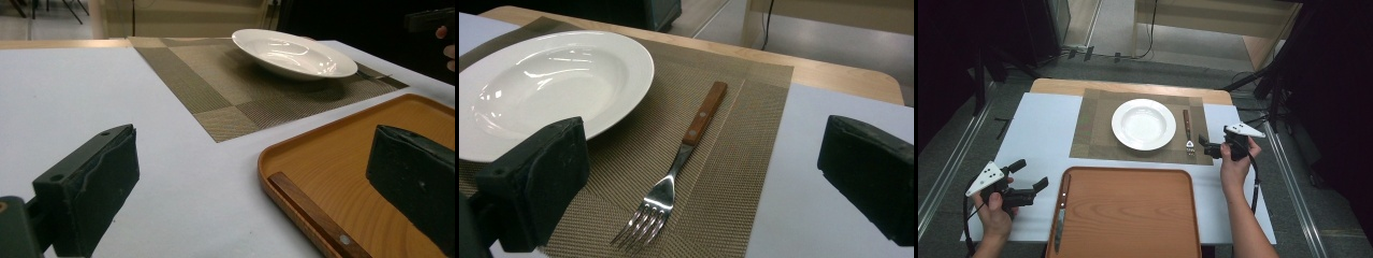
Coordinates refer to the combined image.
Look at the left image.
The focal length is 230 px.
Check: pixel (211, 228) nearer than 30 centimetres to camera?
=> yes
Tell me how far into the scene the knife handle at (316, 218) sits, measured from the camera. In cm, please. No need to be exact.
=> roughly 15 centimetres
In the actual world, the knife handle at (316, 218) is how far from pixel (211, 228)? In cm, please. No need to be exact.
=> roughly 7 centimetres
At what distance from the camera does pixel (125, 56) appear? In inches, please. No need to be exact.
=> roughly 13 inches
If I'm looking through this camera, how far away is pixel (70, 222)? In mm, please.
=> roughly 57 millimetres
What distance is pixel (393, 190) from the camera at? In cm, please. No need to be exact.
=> roughly 8 centimetres
